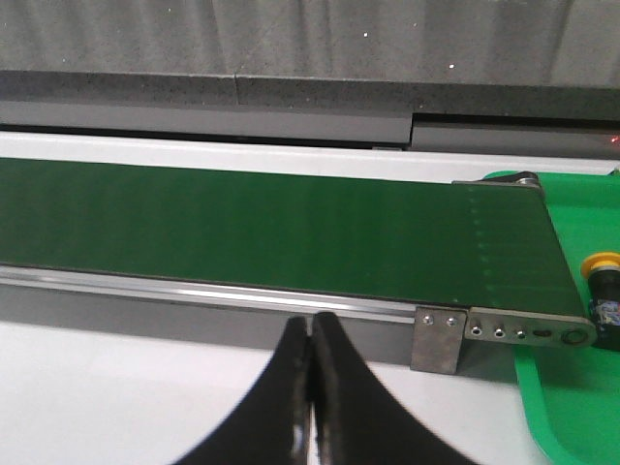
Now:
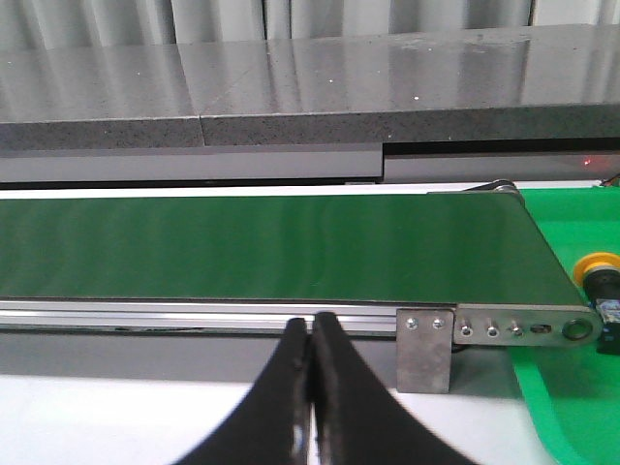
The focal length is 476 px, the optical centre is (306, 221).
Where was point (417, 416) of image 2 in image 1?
[425, 392]
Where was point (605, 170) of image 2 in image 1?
out of view
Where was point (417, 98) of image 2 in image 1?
[451, 66]
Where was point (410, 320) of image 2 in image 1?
[427, 316]
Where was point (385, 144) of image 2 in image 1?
[415, 114]
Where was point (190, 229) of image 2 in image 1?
[230, 207]
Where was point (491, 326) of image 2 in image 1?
[499, 328]
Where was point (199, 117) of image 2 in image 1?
[234, 77]
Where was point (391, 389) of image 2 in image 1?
[405, 366]
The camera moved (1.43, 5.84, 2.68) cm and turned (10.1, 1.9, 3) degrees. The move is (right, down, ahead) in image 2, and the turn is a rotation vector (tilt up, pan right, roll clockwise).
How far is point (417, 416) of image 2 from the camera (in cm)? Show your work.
Same point in image 1: (425, 392)
Lens distortion: small
With the camera's turn undone = (425, 392) rotated by (-10.1, -1.9, -3) degrees = (429, 485)
Shift in y = 485 − 416 = 69 px
Pixels from centre = 485 − 221 = 264 px
Depth = (focal length × move down − pixels from centre × move ahead) ÷ shift = (476 × 5.84 − 264 × 2.68) ÷ 69 = (2779.84 − 707.52) ÷ 69 = 2072.32 ÷ 69 = 30.0 cm
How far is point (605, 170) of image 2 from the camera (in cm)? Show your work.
Same point in image 1: out of view, so can't triangulate
Estimated depth ≈ 57.0 cm
